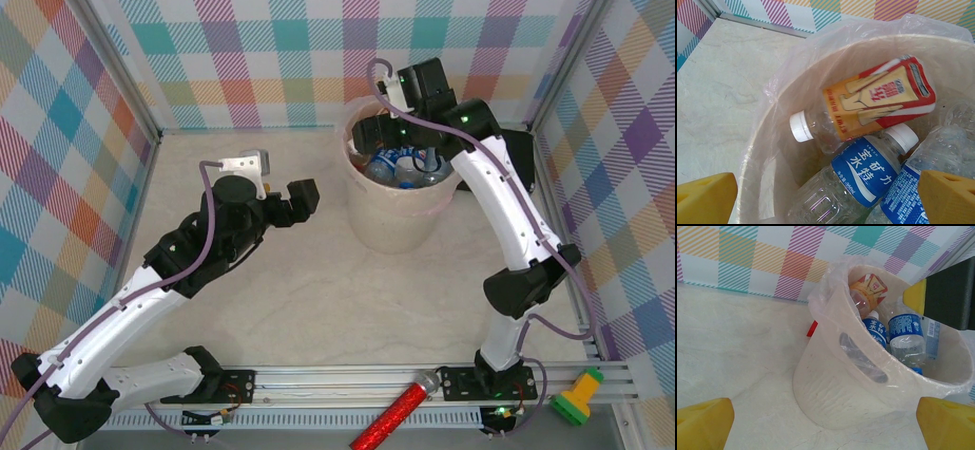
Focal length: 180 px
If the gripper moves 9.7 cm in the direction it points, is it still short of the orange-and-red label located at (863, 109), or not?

No

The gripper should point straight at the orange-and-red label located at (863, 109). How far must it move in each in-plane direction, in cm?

right: 3.2, then up: 0.5

